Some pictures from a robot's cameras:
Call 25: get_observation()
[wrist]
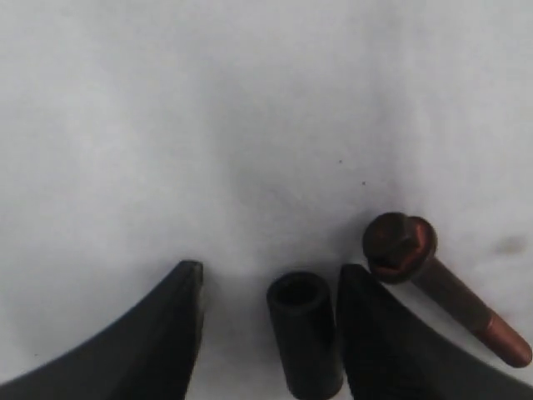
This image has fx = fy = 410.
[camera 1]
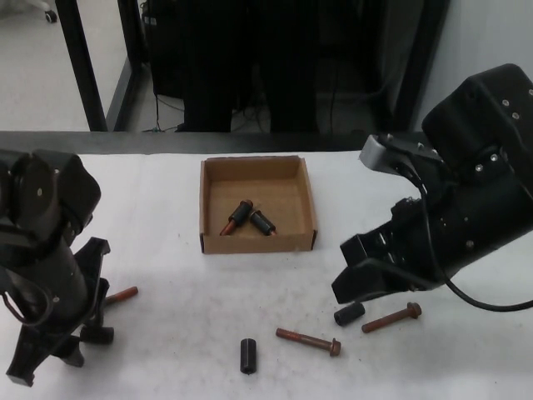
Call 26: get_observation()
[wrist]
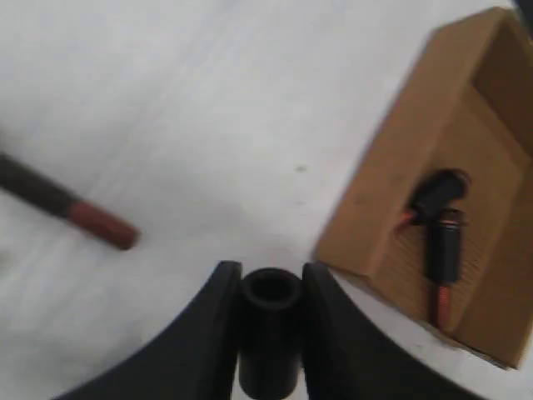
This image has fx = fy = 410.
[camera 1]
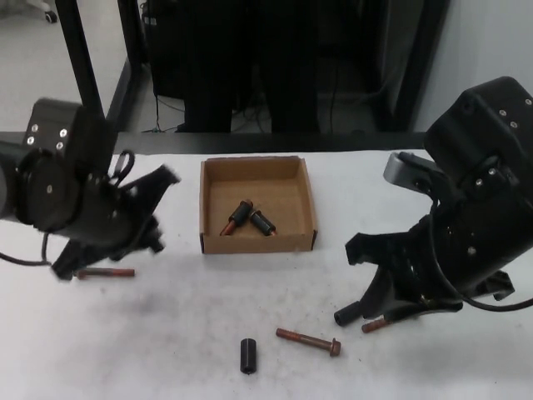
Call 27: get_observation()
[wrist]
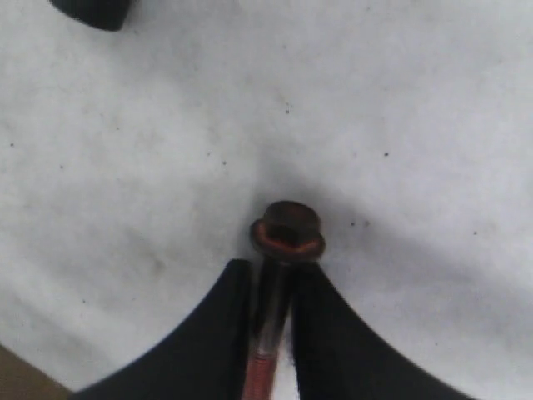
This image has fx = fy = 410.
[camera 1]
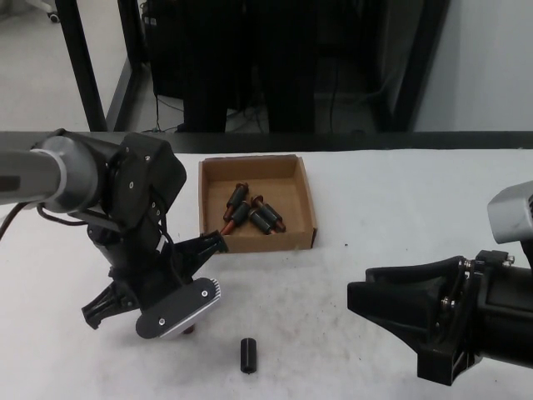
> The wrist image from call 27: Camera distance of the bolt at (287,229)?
Approx. 4.1 inches
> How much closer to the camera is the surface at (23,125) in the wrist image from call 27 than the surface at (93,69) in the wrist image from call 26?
0.9 inches
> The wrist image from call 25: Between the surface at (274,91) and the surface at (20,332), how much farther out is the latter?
Approx. 0.9 inches
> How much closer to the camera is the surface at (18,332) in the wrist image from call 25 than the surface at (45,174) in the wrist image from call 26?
0.8 inches
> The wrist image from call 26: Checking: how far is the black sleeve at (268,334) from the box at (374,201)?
Approx. 4.3 inches
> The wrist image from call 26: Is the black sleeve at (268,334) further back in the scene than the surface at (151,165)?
No
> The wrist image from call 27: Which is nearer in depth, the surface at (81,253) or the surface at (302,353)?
The surface at (302,353)
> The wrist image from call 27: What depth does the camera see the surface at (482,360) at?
Approx. 4.7 inches
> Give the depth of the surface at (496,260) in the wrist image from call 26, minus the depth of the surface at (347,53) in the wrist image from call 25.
7.2 inches
